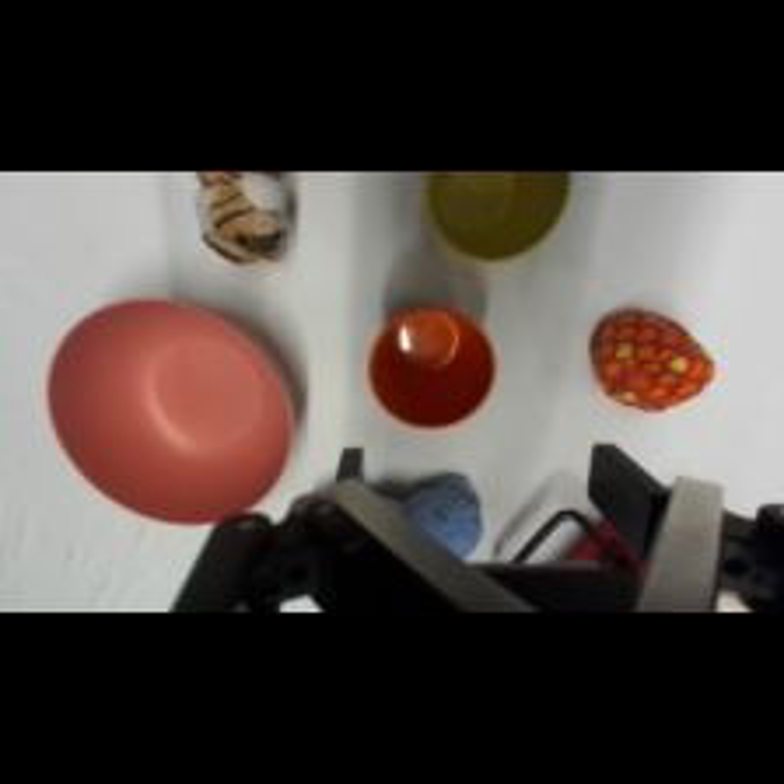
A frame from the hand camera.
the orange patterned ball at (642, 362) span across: 7.5 cm
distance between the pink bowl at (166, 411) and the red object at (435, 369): 22.6 cm
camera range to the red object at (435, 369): 33.2 cm
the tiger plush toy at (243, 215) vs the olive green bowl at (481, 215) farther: the olive green bowl
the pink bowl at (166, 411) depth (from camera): 35.3 cm
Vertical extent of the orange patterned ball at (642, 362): 5.5 cm
